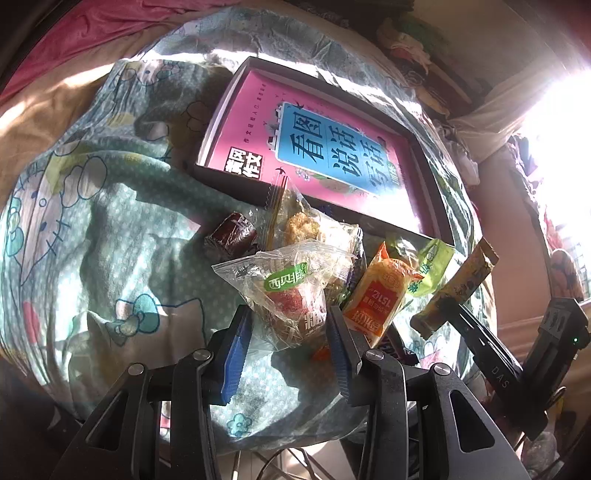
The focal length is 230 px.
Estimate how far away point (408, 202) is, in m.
0.272
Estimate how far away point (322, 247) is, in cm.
10.9
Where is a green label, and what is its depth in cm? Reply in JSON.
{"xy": [286, 278], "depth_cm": 9.7}
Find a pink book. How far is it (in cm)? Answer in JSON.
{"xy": [332, 155], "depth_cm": 23.8}
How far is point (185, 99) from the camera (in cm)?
17.9
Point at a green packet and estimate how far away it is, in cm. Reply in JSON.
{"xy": [432, 270], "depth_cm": 21.5}
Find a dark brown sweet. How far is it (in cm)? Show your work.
Pixel: (231, 233)
Endpoints: (210, 259), (250, 222)
Size in pixels = sqrt((250 - 210)**2 + (259 - 222)**2) = 54 px
Real size ~ 3.6 cm
Distance from the camera = focal length * real size / size in pixels = 230 * 3.6 / 54 = 15.3 cm
